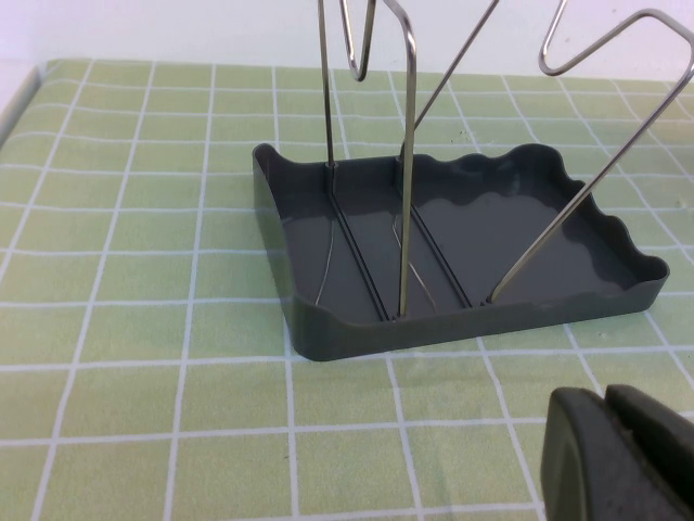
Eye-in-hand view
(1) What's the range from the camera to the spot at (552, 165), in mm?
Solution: 474 mm
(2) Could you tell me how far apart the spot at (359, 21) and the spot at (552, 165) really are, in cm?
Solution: 22.1 cm
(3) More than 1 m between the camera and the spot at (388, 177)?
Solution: nope
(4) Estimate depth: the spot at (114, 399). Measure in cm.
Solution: 30.2 cm
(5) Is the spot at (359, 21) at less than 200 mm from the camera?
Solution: nope
